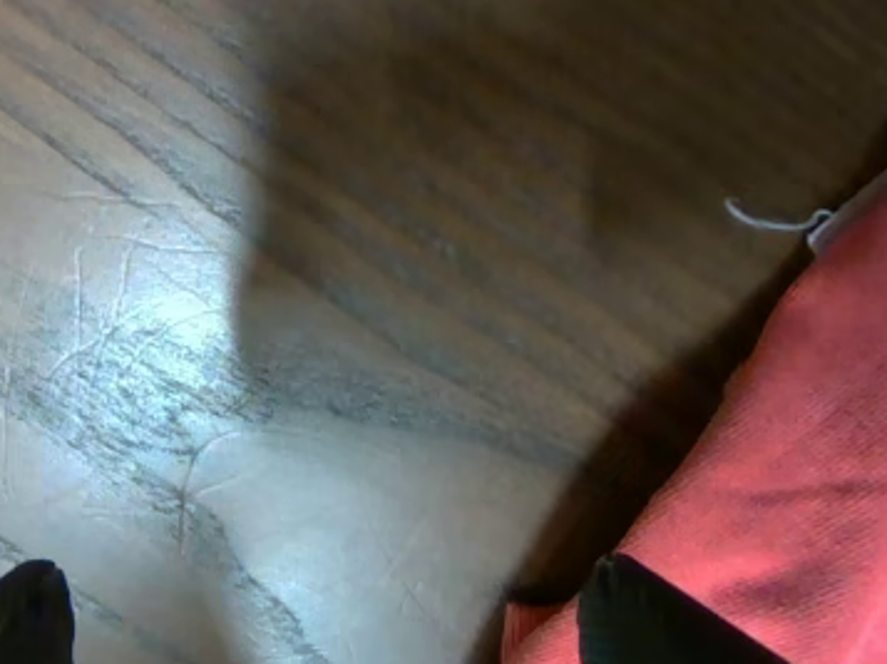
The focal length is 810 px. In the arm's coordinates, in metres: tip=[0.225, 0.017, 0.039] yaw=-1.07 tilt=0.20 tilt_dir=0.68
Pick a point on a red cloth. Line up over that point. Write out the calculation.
Red cloth: at (880, 516)
Going straight down, the gripper lands at: (331, 425)
Error right in the image: about 0.094 m
Error up in the image: about -0.010 m
Image right, in the arm's axes = (cos(yaw), sin(yaw)) = (cos(-1.07), sin(-1.07)) = (0.480, -0.877)
Image up, in the arm's axes = (-sin(yaw), cos(yaw)) = (0.877, 0.480)
Move = error right * image right + error up * image up = 0.094 * (0.480, -0.877) + (-0.010) * (0.877, 0.480) = (0.036, -0.087) m
Target = tip + move = (0.225, 0.017) + (0.036, -0.087) = (0.261, -0.070) m
Distance to move = sqrt(0.036^2 + (-0.087)^2) = 0.094 m
Lined up before moving (within 0.02 m)? 0.094 >= 0.02, so no
